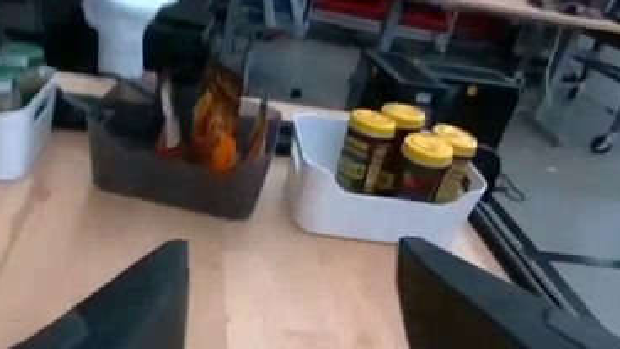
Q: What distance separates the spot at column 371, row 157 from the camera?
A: 0.589 m
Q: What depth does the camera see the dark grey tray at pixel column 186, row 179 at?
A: 0.542 m
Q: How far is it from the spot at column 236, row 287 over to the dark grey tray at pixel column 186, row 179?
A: 0.128 m
